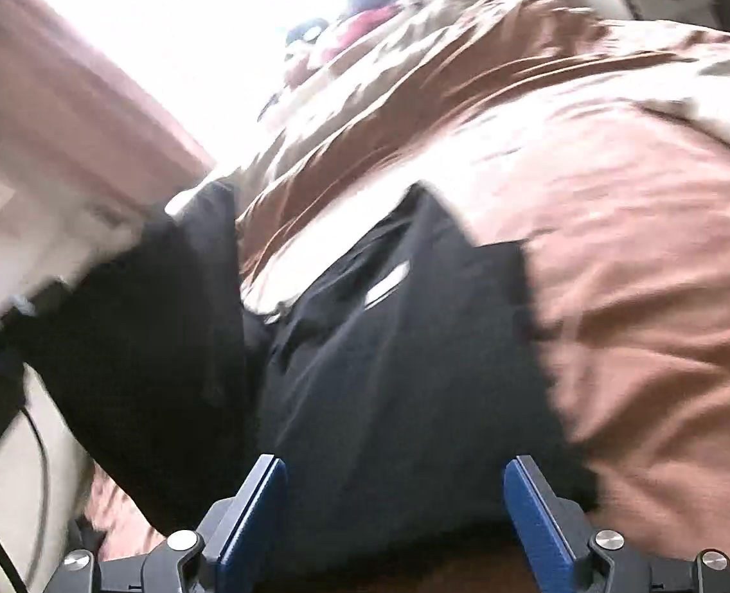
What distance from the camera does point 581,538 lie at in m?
0.06

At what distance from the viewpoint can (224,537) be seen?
7.1cm

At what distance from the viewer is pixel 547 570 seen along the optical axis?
66 mm

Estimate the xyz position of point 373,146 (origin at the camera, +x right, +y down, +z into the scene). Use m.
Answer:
(0.013, -0.298, 0.761)

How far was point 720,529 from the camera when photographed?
0.10 meters

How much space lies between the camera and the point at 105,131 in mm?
1529

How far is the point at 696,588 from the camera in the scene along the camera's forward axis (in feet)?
0.13

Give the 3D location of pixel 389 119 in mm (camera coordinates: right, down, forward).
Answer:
(41, -344, 726)

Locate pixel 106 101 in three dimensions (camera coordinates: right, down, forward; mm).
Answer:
(-1230, -977, 1473)

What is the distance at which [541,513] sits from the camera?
0.08m

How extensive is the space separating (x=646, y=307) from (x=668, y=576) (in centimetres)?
18.4

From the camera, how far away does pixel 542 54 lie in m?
0.55

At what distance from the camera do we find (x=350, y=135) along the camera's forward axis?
2.468 ft
